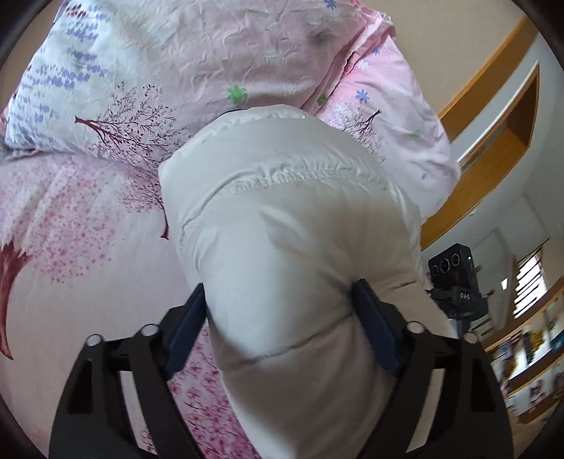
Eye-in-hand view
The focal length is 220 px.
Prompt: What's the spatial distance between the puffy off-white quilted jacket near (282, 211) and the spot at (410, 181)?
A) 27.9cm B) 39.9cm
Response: B

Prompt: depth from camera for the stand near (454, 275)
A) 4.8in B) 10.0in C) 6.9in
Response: B

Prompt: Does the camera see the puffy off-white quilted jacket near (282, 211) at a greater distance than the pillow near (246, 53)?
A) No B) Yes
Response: A

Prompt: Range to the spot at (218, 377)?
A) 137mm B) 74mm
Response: A

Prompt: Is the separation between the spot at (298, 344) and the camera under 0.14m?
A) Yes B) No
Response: A

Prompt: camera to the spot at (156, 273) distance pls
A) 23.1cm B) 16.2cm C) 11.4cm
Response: B

